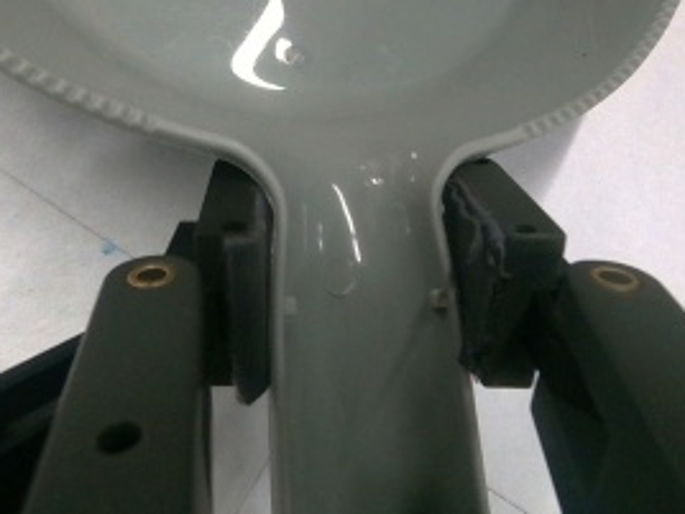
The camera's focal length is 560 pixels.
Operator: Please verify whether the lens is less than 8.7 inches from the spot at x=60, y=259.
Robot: yes
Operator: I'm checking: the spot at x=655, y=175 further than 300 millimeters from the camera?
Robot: no
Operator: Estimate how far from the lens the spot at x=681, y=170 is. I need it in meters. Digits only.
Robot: 0.149
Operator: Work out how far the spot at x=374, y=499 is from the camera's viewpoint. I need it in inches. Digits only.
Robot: 3.2
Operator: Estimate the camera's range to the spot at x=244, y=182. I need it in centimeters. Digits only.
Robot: 9.0
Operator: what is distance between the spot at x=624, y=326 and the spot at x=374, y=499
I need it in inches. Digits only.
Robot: 1.6
